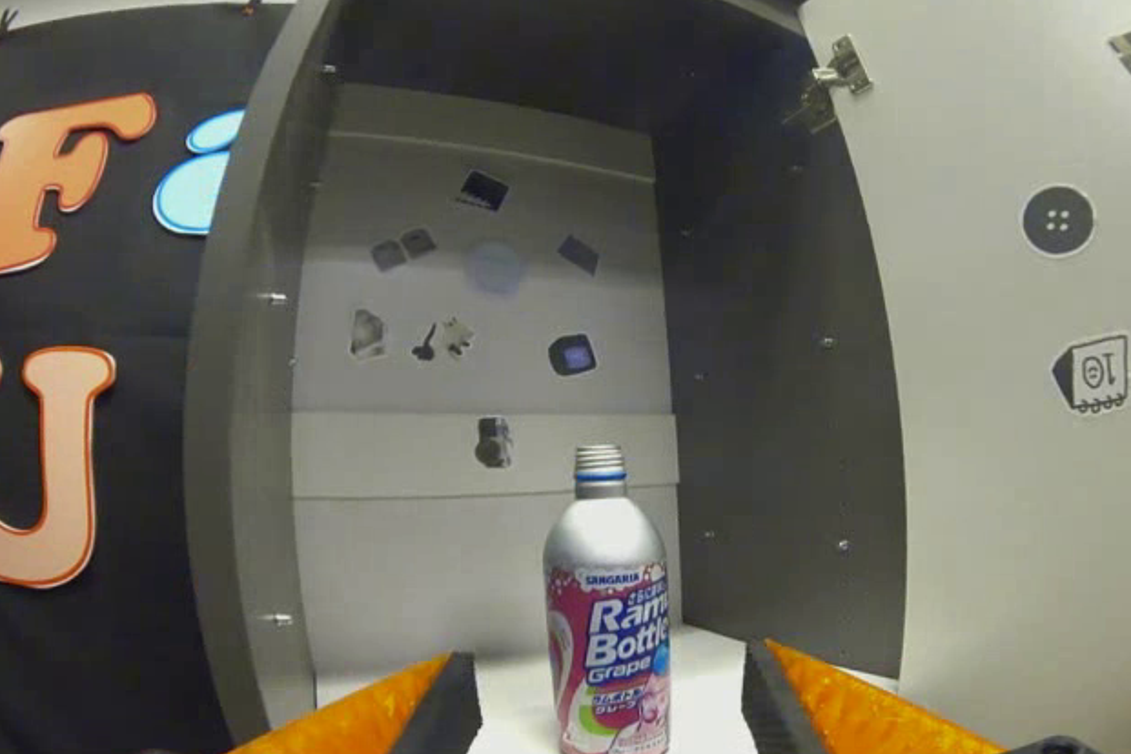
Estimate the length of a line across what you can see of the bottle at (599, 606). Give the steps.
True size ~ 6.0 cm
Endpoints: (546, 608), (667, 604)
Size in pixels = sqrt((667 - 546)**2 + (608 - 604)**2) = 121 px
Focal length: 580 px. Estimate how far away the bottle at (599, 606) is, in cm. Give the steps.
Depth = focal length * true size / size in pixels = 580 * 6.0 / 121 = 28.8 cm
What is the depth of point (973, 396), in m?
0.281
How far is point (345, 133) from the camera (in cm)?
48.9
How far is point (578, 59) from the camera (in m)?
0.461
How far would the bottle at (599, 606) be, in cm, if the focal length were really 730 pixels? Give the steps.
Depth = focal length * true size / size in pixels = 730 * 6.0 / 121 = 36.2 cm
